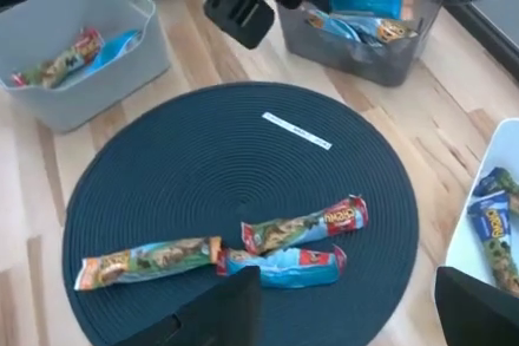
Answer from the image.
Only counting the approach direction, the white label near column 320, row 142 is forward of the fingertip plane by 14.5 inches.
